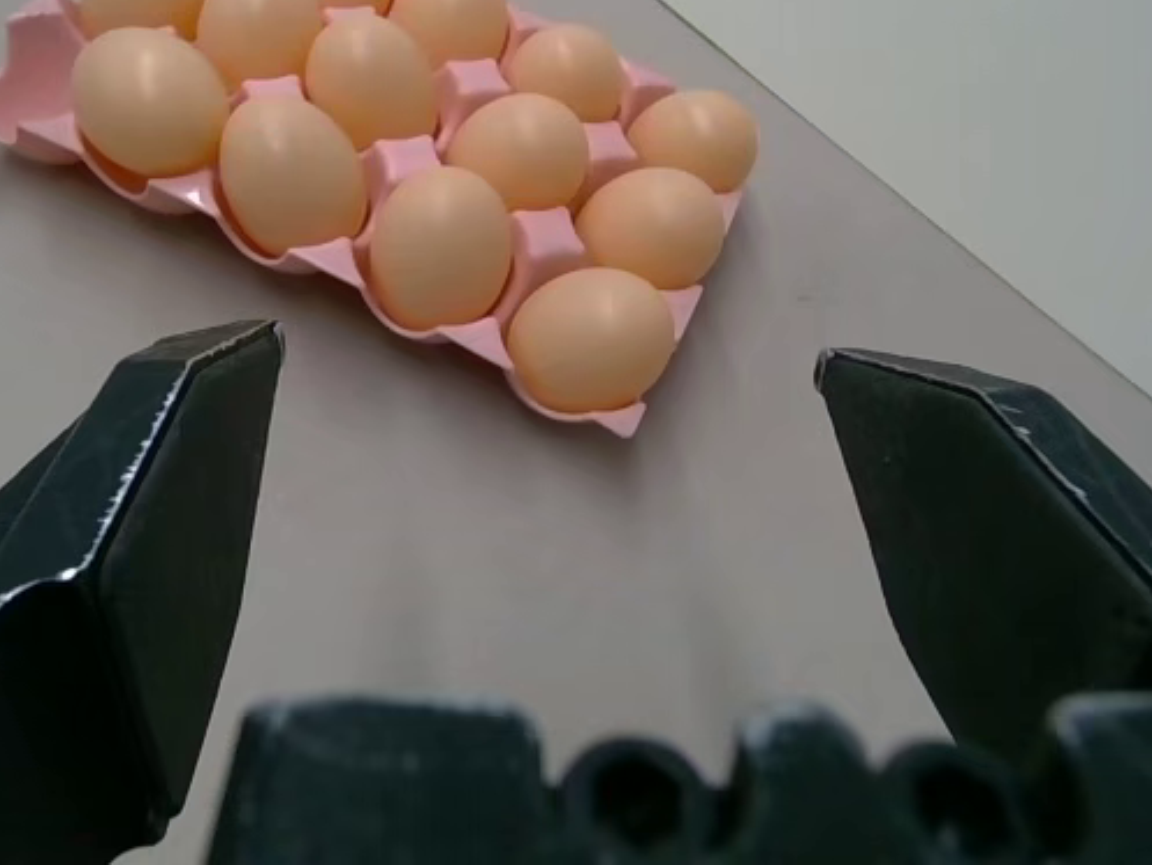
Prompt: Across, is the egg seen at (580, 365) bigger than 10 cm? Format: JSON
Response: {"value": false}

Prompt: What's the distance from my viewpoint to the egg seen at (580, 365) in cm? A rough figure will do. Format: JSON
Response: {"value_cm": 24}

